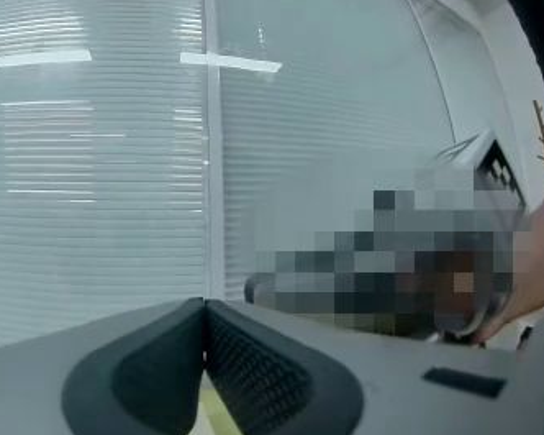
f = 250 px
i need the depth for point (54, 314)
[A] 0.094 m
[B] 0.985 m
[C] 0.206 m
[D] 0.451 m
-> [D] 0.451 m
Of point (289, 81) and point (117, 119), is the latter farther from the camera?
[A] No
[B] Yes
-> [A] No
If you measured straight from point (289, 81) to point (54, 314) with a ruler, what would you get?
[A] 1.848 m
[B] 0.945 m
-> [B] 0.945 m
